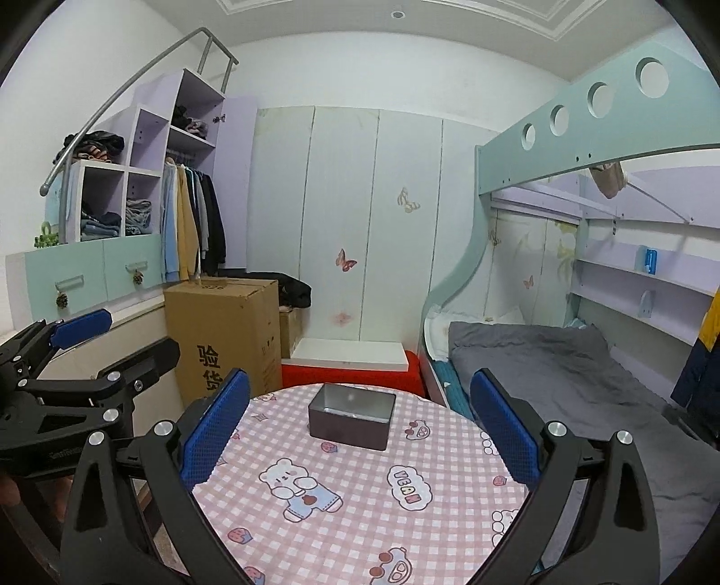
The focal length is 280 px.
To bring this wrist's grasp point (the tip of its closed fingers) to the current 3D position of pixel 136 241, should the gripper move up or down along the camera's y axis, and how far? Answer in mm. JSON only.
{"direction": "up", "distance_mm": 249}

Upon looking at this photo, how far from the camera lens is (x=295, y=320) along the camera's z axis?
153.0cm

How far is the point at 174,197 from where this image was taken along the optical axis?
104.2cm

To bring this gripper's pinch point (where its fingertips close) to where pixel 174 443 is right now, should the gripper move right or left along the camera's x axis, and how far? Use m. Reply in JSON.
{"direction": "left", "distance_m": 0.058}

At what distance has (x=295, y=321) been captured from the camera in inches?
60.26

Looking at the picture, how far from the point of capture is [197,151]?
1.384 meters

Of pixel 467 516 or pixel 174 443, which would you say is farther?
pixel 467 516

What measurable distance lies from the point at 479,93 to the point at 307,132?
3.874 feet

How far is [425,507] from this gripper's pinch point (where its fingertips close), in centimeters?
33.1

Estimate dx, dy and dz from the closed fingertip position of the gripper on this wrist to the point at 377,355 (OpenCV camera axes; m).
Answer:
(0.100, 0.311, 1.402)

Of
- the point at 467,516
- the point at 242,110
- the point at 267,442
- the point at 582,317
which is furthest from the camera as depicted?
the point at 582,317

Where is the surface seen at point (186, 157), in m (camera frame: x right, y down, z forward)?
(-1.072, -0.837, 1.330)

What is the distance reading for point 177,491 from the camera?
4.4 cm

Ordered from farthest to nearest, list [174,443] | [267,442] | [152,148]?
[152,148] > [267,442] > [174,443]

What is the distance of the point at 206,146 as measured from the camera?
135.2cm

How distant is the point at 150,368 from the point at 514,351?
4.848ft

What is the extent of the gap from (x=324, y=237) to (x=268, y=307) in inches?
24.83

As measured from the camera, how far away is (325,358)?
145.6 centimetres

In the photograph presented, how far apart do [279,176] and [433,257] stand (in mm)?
1044

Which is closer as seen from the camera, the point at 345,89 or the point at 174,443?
the point at 174,443

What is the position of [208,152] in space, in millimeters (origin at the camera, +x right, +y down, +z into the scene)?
(-945, -880, 1401)

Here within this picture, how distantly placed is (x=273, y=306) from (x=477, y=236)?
3.965ft

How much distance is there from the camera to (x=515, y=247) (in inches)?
61.72

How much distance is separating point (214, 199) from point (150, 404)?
1.131 m

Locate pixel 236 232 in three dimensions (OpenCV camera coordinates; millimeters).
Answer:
(-734, -362, 1528)

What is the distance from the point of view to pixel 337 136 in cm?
147.0
